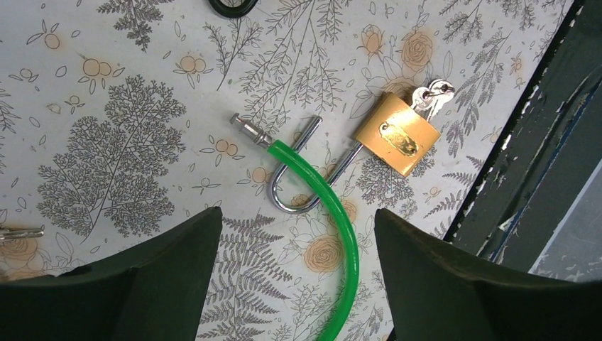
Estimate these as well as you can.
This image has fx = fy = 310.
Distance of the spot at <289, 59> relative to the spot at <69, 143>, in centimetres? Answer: 16.3 centimetres.
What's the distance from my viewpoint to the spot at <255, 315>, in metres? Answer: 0.286 metres.
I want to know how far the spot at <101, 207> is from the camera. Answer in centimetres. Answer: 22.5 centimetres.
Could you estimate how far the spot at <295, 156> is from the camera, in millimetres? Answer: 229 millimetres.
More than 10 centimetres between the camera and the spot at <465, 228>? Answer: Yep.
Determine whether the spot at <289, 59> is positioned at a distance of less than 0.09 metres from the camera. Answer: Nope.
